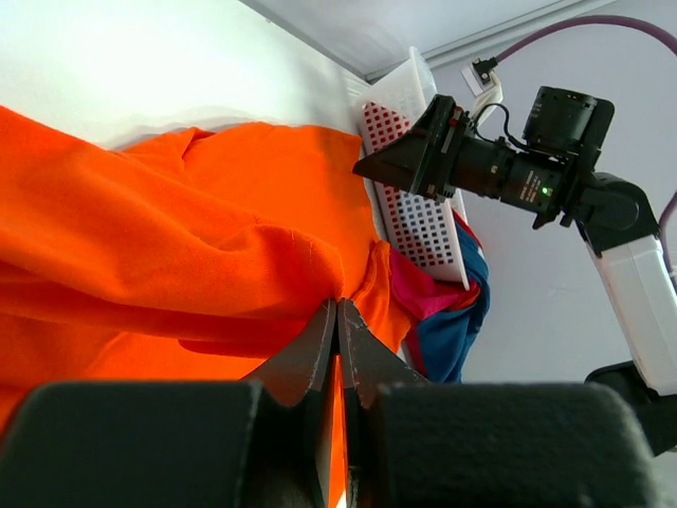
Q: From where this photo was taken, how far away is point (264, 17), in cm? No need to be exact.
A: 40
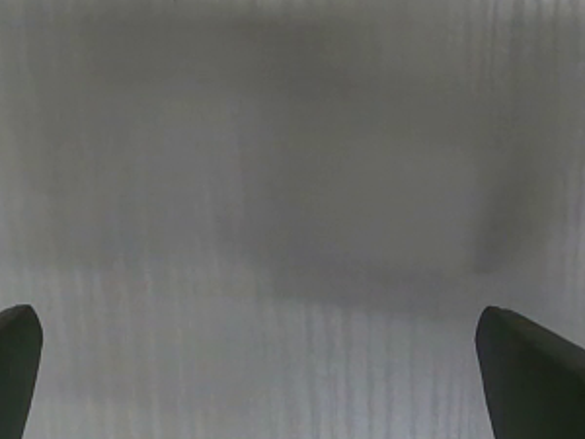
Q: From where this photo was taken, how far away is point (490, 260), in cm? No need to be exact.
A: 16
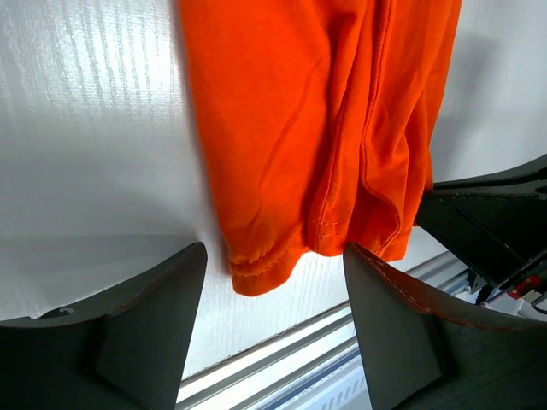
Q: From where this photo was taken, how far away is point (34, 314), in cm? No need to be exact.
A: 12
